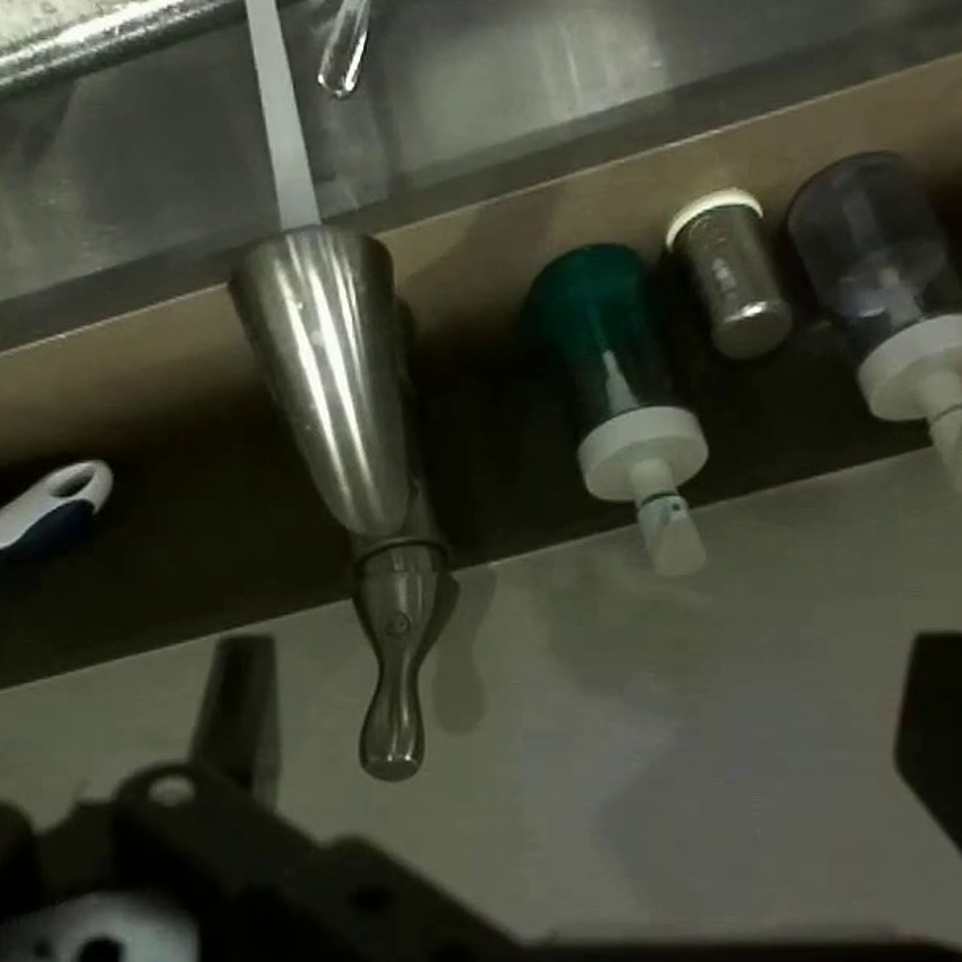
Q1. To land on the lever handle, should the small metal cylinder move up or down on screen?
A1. down

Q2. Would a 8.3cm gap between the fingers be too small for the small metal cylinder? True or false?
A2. false

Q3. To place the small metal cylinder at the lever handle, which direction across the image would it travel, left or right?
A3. left

